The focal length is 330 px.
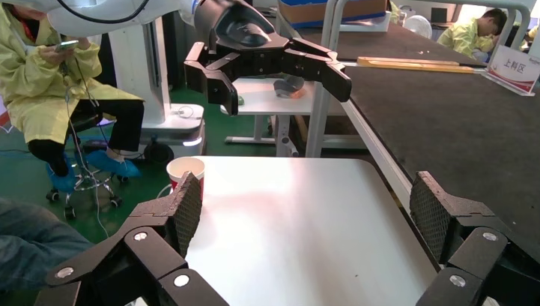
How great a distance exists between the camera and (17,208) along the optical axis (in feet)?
3.962

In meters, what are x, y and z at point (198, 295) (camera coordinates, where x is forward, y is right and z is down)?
(0.076, -0.017, 0.033)

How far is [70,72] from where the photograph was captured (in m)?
1.594

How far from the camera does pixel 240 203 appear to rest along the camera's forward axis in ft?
2.453

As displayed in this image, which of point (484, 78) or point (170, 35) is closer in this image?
point (484, 78)

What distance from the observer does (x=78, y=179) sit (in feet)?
6.305

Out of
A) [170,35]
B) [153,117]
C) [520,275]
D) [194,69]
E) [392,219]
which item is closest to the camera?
[520,275]

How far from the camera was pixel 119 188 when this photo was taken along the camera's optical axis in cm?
206.0

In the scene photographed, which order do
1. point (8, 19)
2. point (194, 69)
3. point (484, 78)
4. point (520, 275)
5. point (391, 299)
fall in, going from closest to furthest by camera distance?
1. point (520, 275)
2. point (194, 69)
3. point (391, 299)
4. point (484, 78)
5. point (8, 19)

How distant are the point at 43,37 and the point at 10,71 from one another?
0.208 meters

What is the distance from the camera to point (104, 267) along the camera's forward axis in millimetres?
94

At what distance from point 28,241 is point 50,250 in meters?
0.081

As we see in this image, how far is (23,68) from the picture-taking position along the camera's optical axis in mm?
1475

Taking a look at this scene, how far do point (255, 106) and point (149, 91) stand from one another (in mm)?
940

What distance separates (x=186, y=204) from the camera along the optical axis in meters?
0.130

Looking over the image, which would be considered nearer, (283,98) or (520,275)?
(520,275)

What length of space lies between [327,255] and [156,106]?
1.818 meters

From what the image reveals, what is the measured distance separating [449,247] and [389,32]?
1.539 m

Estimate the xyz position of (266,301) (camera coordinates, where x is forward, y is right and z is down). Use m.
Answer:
(0.534, -0.006, 0.245)

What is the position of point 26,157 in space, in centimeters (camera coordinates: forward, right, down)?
(232.1, -169.2, 3.0)

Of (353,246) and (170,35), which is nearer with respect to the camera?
(353,246)

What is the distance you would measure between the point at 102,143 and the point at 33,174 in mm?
654

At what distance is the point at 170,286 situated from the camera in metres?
0.079
